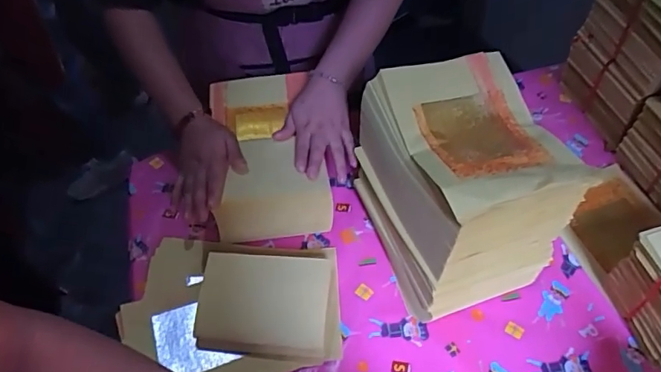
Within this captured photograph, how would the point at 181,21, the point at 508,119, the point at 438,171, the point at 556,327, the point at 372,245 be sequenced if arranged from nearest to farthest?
the point at 438,171 < the point at 508,119 < the point at 556,327 < the point at 372,245 < the point at 181,21

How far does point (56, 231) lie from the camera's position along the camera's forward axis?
1678mm

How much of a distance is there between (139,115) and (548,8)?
1404mm

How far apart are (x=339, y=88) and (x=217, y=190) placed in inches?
8.60

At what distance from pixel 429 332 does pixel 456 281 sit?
0.109m

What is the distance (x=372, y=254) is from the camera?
27.87 inches

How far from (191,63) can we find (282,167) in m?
0.387

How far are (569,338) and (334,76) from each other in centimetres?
46.2

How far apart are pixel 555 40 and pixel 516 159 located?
1.339m

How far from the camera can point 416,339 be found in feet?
2.100

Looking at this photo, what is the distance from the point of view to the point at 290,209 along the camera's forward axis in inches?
26.63

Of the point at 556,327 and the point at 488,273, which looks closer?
the point at 488,273

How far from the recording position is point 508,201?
18.60 inches

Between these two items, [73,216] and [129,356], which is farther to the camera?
[73,216]

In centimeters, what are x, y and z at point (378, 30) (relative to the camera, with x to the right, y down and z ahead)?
(6.6, -21.4, 69.1)

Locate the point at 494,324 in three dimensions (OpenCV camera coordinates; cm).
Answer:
(21.2, 17.8, 64.9)

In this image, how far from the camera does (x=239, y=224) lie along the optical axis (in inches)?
27.32

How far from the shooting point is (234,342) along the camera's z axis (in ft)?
2.050

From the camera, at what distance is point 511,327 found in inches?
25.27

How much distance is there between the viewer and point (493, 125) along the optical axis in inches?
22.27

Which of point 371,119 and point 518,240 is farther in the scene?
point 371,119

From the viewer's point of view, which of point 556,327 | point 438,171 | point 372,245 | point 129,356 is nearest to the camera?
point 129,356

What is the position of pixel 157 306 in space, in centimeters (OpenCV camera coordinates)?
(-23.0, 16.1, 68.2)
